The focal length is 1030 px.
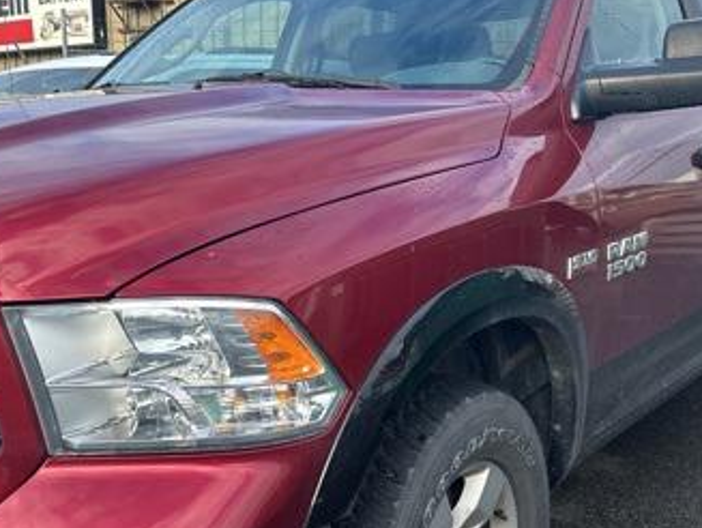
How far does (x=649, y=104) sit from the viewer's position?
2.58 meters

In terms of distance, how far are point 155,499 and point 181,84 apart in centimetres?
161

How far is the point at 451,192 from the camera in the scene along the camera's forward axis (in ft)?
6.90

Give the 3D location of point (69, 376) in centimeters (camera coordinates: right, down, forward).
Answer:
(-44, 18, 158)

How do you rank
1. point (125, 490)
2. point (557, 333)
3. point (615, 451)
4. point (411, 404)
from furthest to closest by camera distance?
point (615, 451) > point (557, 333) > point (411, 404) > point (125, 490)

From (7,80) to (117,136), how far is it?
7448 millimetres

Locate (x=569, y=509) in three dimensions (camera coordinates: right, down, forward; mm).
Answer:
(754, 851, 3600)

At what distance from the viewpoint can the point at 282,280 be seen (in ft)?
5.51

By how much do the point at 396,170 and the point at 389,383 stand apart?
441 millimetres

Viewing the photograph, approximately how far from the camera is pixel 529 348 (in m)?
2.46

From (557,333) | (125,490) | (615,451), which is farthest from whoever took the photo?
(615,451)

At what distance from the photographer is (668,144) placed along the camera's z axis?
2985 mm

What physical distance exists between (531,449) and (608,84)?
0.91 m

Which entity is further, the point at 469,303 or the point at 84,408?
the point at 469,303

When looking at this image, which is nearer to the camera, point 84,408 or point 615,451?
point 84,408

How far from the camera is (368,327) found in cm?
180

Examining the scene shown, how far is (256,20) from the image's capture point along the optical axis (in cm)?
335

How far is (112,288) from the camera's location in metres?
1.58

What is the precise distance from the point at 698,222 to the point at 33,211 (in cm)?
219

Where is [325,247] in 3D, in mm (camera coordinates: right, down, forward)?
(-45, -27, 1771)

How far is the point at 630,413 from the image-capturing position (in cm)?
300

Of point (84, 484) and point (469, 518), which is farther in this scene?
point (469, 518)

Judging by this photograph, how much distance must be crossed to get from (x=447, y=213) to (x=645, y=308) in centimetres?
109
